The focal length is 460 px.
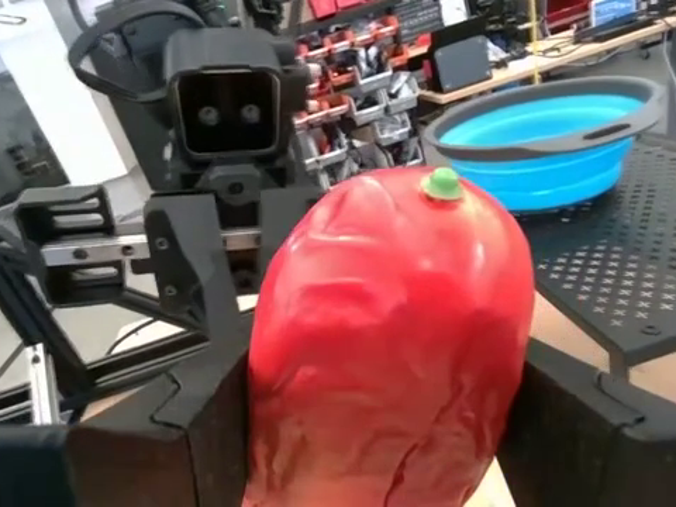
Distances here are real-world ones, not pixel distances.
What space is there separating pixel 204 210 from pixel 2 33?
207.85 inches

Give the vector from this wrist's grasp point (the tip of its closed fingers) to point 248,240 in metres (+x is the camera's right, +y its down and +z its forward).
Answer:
(-0.047, -0.025, 0.098)

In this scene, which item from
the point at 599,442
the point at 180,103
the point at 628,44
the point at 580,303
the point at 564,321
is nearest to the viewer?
the point at 599,442

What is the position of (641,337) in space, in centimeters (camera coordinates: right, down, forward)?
(17.5, 4.9, 26.8)

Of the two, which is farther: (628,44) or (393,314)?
(628,44)

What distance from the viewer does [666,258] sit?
1.060 feet

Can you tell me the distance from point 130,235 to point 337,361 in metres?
0.167

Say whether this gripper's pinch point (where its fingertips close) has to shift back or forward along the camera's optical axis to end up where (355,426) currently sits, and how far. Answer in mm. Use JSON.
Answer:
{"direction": "back", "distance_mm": 31}

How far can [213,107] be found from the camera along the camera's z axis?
0.196 metres

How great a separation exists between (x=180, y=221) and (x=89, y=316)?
9.827 ft

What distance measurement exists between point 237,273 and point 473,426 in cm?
15.4

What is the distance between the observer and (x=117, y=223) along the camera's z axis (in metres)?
0.207

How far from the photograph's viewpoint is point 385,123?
82.42 inches

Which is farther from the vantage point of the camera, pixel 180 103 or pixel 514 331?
pixel 180 103

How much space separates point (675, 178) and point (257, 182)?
15.64 inches

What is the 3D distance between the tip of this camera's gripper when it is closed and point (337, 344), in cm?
3.5

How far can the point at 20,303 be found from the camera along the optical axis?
517mm

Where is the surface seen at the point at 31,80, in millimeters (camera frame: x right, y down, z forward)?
(-2948, -1659, 4192)

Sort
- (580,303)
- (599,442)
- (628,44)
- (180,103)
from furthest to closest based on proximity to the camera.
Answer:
(628,44) → (580,303) → (180,103) → (599,442)

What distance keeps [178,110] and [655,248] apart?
1.104 feet

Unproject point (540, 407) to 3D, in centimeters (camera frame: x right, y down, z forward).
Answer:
(3.3, 2.5, 7.5)

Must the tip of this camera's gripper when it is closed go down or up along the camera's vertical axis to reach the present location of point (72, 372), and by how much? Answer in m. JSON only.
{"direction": "down", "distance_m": 0.136}

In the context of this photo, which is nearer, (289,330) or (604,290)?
(289,330)

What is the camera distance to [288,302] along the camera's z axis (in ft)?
0.257

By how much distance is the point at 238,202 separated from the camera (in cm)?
20.7

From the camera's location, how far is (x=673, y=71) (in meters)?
2.389

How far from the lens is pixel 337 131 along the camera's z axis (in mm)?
2112
